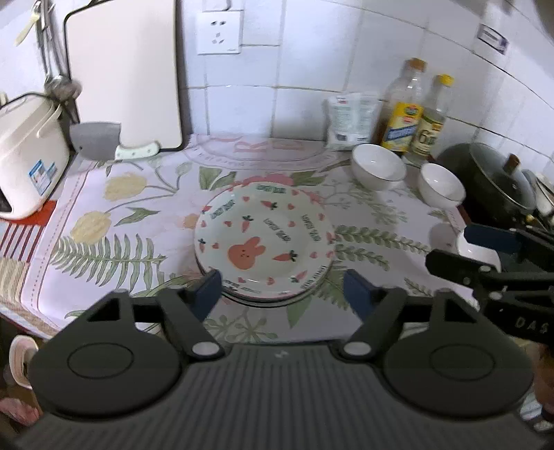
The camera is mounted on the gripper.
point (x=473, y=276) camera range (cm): 12
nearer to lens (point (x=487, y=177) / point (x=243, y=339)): point (x=243, y=339)
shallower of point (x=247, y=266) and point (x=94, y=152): point (x=247, y=266)
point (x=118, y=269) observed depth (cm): 35
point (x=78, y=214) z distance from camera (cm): 40
